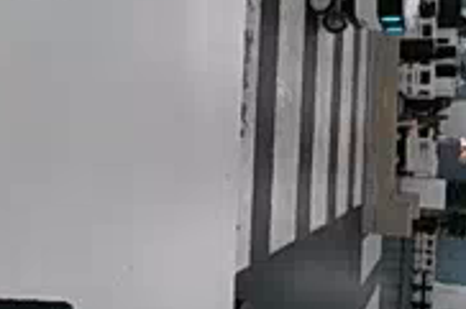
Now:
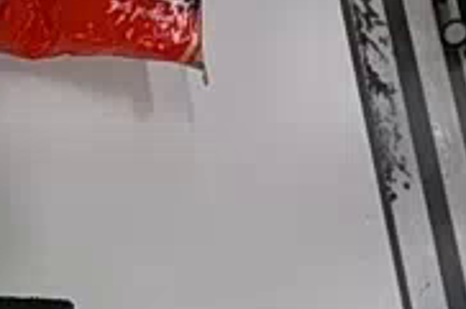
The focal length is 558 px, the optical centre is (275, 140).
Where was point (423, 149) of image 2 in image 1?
[265, 102]
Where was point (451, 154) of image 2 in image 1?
[287, 112]
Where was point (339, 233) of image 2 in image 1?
[200, 192]
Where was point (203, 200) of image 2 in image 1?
[96, 149]
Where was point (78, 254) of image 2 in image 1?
out of view
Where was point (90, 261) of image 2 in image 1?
out of view
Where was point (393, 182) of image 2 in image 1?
hidden
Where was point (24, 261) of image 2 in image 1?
out of view
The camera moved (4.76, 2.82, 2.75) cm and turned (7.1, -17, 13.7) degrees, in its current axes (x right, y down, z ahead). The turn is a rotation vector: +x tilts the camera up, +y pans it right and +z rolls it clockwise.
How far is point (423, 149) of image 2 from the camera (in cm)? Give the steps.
Same point in image 1: (265, 102)
Lens distortion: small
Corrected for the turn = (265, 102) rotated by (-7.1, 17, -13.7) degrees = (432, 154)
Parallax in x = 432 − 423 = 9 px, too small to triangulate
Depth by eye ≈ 286.9 cm
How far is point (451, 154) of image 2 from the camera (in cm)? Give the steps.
Same point in image 1: (287, 112)
Lens distortion: small
Corrected for the turn = (287, 112) rotated by (-7.1, 17, -13.7) degrees = (458, 159)
Parallax in x = 458 − 451 = 7 px, too small to triangulate
Depth by eye ≈ 321.7 cm
